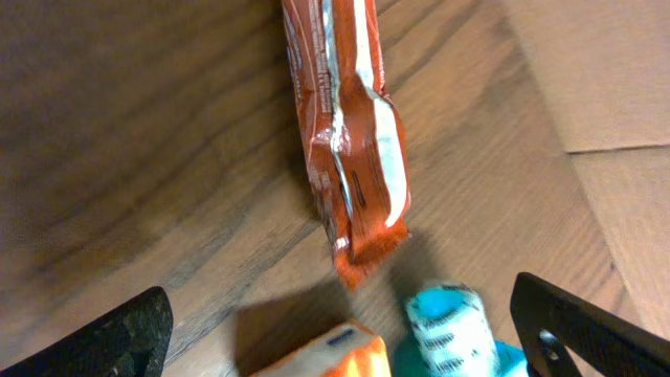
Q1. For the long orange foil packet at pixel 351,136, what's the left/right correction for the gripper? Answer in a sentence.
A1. Measured left/right from the fingertips, the long orange foil packet at pixel 351,136 sits 0.7 centimeters to the right.

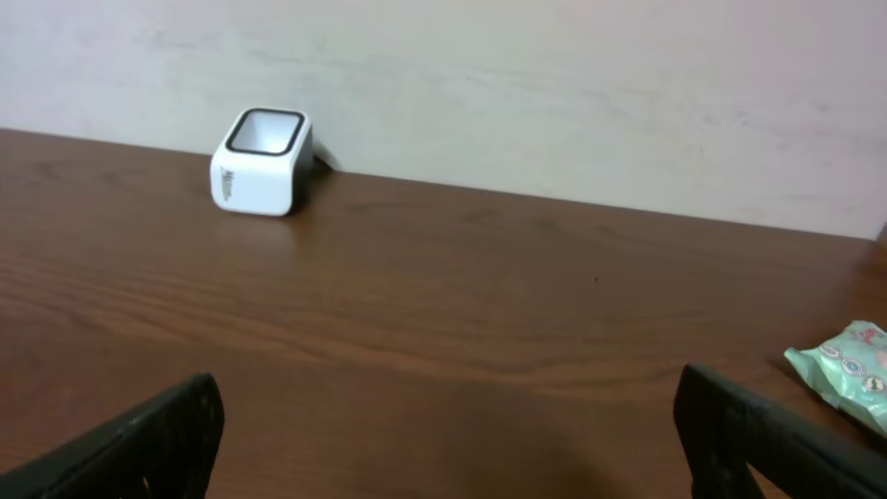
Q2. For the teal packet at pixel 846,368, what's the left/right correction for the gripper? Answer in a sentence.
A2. Measured left/right from the fingertips, the teal packet at pixel 846,368 sits 28.9 centimeters to the right.

